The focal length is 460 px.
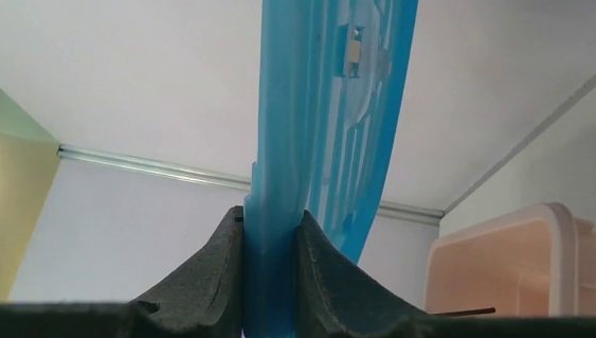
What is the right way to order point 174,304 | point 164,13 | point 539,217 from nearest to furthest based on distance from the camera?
point 174,304, point 539,217, point 164,13

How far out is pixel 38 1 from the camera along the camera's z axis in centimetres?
59.4

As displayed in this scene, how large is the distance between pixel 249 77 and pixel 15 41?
384 millimetres

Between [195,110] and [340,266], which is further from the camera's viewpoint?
[195,110]

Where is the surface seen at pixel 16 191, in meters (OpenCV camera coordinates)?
(-0.842, 0.067, 1.316)

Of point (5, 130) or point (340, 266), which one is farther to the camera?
point (5, 130)

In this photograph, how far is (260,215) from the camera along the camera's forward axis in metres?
0.119

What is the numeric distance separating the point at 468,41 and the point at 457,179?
1.348 ft

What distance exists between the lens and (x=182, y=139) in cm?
93.6

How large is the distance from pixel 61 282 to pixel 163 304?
3.595ft

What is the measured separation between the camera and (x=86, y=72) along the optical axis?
74.9 cm

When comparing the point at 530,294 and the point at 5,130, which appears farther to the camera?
the point at 5,130

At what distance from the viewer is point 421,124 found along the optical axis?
729 mm

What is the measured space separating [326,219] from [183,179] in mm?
980

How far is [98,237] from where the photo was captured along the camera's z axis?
1048 mm

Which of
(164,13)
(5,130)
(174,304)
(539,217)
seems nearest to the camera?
(174,304)

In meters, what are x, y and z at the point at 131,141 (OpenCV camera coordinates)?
(-0.371, -0.061, 0.998)

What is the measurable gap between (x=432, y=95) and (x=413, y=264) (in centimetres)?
53.3

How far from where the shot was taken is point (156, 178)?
3.608 ft

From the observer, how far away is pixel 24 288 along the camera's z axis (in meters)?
1.003

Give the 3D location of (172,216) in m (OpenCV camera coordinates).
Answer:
(-0.299, 0.113, 1.070)

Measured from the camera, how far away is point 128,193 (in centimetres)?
108.6

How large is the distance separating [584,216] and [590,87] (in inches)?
6.33
